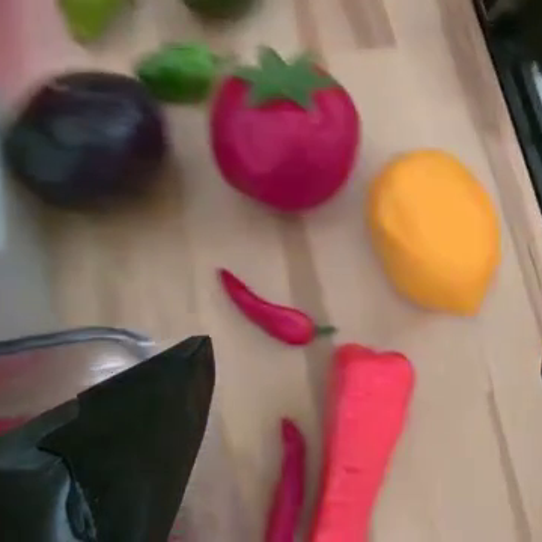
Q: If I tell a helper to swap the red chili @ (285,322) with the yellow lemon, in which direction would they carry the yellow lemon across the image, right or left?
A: Left.
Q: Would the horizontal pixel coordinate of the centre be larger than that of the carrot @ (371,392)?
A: No.
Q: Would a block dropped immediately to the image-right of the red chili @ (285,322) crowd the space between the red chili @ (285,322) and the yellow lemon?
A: Yes.
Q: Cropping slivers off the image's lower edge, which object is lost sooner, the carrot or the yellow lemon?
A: The carrot.
